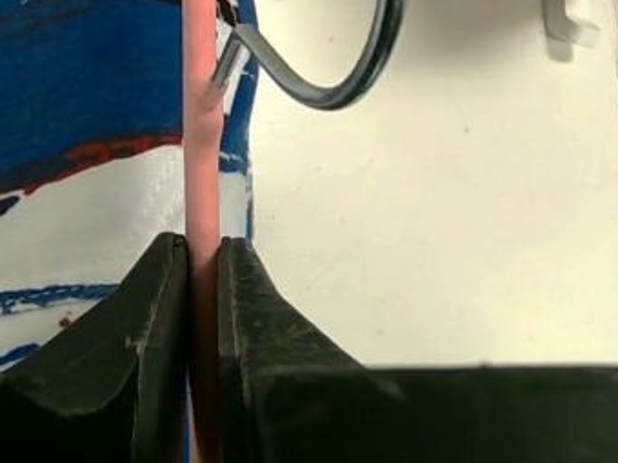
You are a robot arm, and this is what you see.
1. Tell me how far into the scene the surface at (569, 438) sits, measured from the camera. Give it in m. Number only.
0.034
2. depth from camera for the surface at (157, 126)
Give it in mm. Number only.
178
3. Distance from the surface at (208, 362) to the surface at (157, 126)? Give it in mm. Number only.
76
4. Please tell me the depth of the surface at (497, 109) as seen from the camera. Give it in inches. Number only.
21.3
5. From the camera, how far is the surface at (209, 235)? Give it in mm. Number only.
133
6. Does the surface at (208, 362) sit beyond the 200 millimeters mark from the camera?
nope
